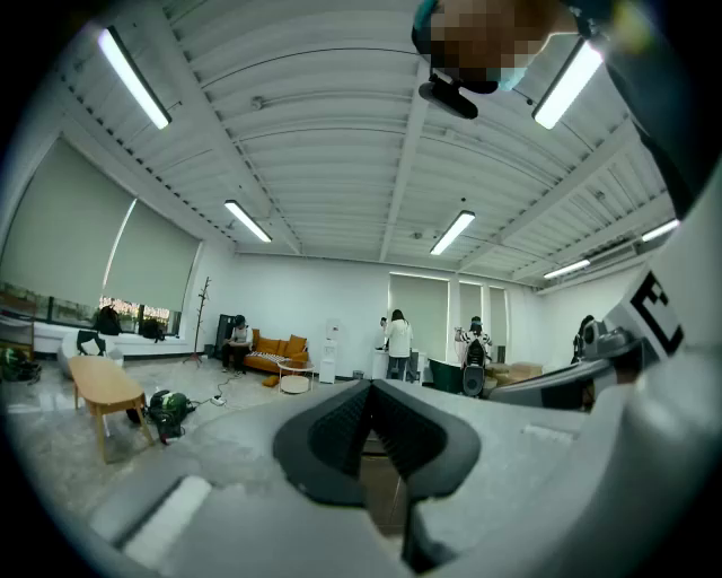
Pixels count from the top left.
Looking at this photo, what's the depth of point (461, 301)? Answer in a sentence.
Seen from the camera, point (461, 301) lies at a depth of 3.56m.
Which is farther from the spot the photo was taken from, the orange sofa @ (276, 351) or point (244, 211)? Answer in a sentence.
As for the orange sofa @ (276, 351) and point (244, 211), the farther away is the orange sofa @ (276, 351).
